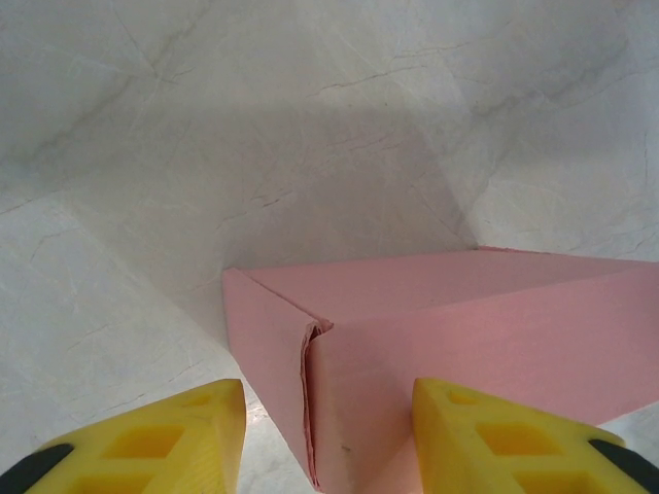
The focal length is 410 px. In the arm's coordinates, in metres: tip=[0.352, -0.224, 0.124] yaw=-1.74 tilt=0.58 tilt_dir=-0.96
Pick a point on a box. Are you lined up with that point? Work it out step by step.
Box: pixel (434, 340)
Going straight down, the gripper lands at: (327, 401)
Error right in the picture ≈ 0.027 m
Error up in the picture ≈ 0.012 m
Picture right, in the arm's axes = (cos(yaw), sin(yaw)) = (cos(-1.74), sin(-1.74)) = (-0.168, -0.986)
Picture up, in the arm's axes = (-sin(yaw), cos(yaw)) = (0.986, -0.168)
Move = error right × picture right + error up × picture up = 0.027 × (-0.168, -0.986) + 0.012 × (0.986, -0.168) = (0.007, -0.029) m
New position = tip + move = (0.352, -0.224) + (0.007, -0.029) = (0.359, -0.253) m
Distance to move = √(0.007² + (-0.029)²) = 0.030 m
Lined up (within 0.02 m)? 0.030 ≥ 0.02, so no
